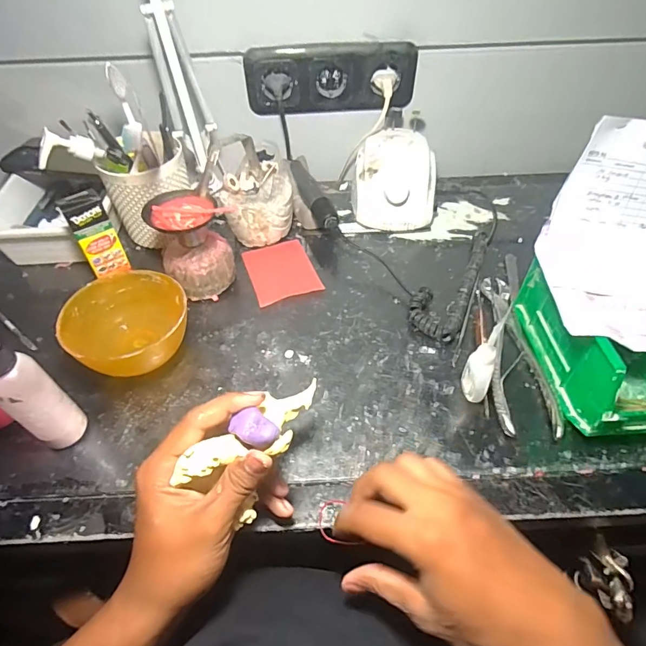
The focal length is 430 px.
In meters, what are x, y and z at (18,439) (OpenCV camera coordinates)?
(-0.267, 0.102, 0.378)

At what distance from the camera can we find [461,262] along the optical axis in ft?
1.731

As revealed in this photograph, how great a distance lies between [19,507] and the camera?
1.133 feet

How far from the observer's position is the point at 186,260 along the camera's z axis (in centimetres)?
45.6

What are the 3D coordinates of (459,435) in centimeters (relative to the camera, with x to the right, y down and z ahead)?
(12.0, 10.0, 38.1)

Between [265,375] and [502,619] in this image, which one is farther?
[265,375]

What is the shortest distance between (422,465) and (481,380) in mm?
110

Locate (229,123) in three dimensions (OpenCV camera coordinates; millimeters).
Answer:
(-123, -264, 569)

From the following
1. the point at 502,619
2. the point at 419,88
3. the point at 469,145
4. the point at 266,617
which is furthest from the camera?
the point at 469,145

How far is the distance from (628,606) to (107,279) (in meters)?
0.568

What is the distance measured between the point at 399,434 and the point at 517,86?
0.520 meters

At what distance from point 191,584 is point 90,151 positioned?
0.422 m

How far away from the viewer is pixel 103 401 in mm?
405

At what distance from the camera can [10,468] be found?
0.366 m

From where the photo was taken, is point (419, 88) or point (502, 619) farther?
point (419, 88)

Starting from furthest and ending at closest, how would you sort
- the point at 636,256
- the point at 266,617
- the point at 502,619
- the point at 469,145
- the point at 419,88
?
the point at 469,145
the point at 419,88
the point at 636,256
the point at 266,617
the point at 502,619

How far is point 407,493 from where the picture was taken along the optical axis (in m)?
0.292

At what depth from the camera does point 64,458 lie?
0.369m

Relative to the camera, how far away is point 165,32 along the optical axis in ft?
1.462

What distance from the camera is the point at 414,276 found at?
511mm

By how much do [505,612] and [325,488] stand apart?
0.154 m

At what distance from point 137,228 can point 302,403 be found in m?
0.339

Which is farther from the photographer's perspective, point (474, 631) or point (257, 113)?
point (257, 113)
